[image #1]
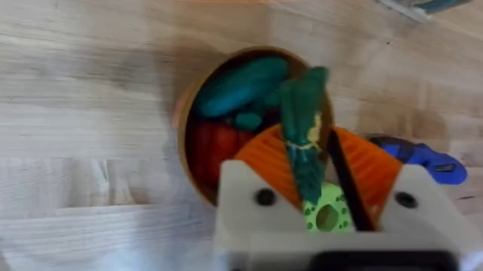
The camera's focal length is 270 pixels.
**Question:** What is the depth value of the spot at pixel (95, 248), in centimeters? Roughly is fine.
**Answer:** 26 cm

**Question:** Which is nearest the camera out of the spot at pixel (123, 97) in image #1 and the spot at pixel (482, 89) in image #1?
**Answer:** The spot at pixel (123, 97) in image #1

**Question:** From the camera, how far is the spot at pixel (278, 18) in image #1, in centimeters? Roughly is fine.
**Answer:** 34 cm

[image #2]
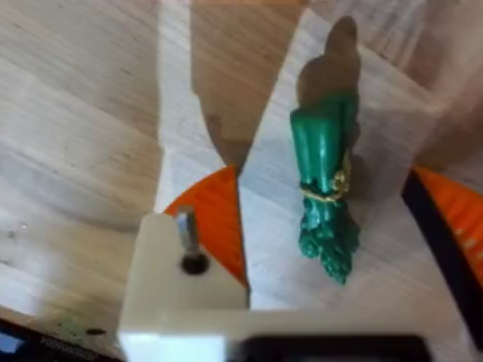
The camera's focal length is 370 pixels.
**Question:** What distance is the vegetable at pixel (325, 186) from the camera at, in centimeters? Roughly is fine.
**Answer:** 18 cm

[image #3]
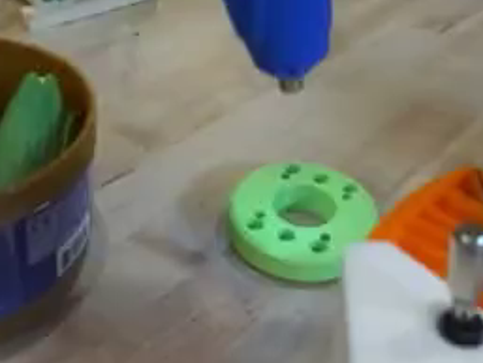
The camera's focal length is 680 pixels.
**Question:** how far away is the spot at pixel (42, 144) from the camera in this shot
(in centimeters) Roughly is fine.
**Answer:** 32 cm

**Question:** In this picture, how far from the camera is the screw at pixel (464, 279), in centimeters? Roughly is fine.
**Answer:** 12 cm

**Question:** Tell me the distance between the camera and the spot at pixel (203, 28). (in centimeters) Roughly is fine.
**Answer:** 61 cm

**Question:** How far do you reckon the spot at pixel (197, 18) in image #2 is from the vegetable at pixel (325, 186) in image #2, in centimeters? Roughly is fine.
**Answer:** 10 cm

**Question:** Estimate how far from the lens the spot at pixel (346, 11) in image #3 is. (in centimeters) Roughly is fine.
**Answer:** 66 cm

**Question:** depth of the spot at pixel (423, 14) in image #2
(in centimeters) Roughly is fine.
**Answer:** 17 cm

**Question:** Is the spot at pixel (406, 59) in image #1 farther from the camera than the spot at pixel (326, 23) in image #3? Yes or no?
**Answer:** Yes

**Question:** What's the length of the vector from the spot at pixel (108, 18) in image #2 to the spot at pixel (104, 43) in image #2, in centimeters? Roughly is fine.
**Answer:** 1 cm

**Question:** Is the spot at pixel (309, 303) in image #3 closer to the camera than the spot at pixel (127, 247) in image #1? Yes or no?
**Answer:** No

